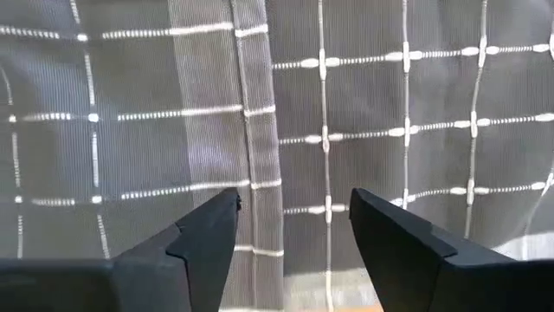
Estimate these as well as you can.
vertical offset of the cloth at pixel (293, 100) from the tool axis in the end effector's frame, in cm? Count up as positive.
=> 3.4
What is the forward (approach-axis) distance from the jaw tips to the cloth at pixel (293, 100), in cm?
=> 4.1
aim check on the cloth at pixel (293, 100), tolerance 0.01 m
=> No
